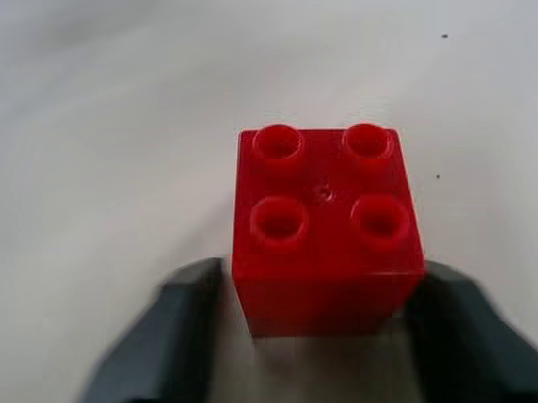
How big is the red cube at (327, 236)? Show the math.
Real size: about 4.7 cm
Edge pixels: (326, 129), (328, 334)
Size in pixels = sqrt((328 - 326)^2 + (334 - 129)^2) = 205 px
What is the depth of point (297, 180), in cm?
8.0
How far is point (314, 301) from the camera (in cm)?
8.0
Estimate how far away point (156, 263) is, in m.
0.104
